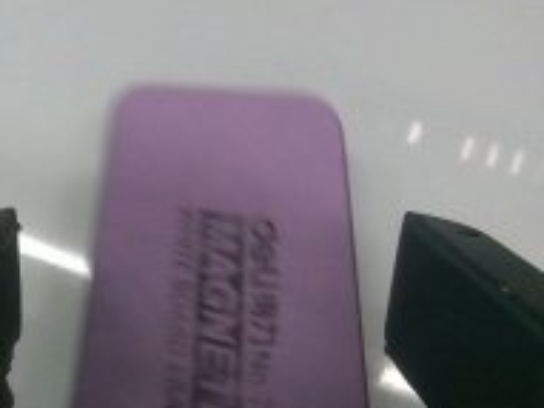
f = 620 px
Q1. Find the distance between the surface at [35, 352] and the camera. A rough figure will do. Use a full sentence.
A1. The depth of the surface at [35, 352] is 132 mm.

Q2. Find the distance between the surface at [454, 61] and the camera. A rough figure will do. Use a full sentence.
A2. The depth of the surface at [454, 61] is 202 mm.

Q3. Find the distance between the surface at [522, 15] and the camera. A rough figure will do. Use a full sentence.
A3. The depth of the surface at [522, 15] is 217 mm.

Q4. Find the distance between the surface at [414, 55] and the camera. A rough figure will do. Use a full sentence.
A4. The depth of the surface at [414, 55] is 200 mm.

Q5. Find the distance between the surface at [129, 15] and the camera. A rough figure will do. Use a full sentence.
A5. The depth of the surface at [129, 15] is 190 mm.

Q6. Find the distance between the surface at [471, 175] and the camera. A rough figure will do. Use a full sentence.
A6. The depth of the surface at [471, 175] is 180 mm.

